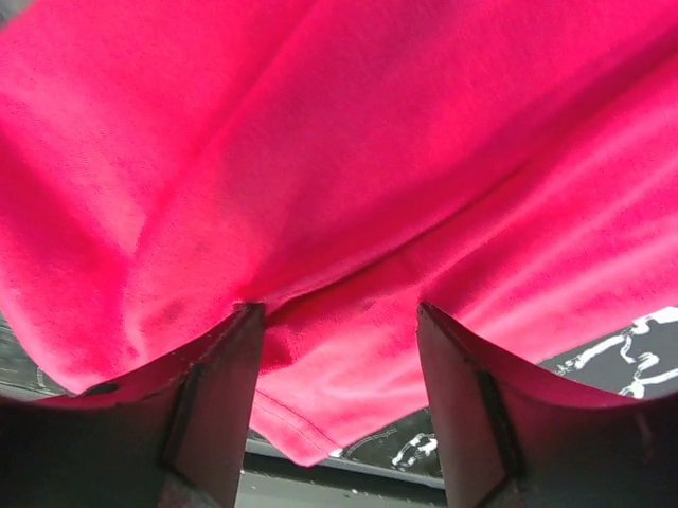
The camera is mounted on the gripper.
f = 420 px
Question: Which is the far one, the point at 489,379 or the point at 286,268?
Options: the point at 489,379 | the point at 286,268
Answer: the point at 286,268

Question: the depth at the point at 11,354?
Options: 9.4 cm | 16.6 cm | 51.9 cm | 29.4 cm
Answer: 16.6 cm

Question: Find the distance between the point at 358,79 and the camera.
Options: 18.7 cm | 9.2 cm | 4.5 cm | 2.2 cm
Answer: 9.2 cm

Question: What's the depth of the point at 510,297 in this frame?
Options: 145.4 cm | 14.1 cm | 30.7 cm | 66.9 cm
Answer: 14.1 cm

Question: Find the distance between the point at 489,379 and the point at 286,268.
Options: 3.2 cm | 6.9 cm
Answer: 6.9 cm

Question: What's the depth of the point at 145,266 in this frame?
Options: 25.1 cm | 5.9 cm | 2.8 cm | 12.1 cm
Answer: 12.1 cm

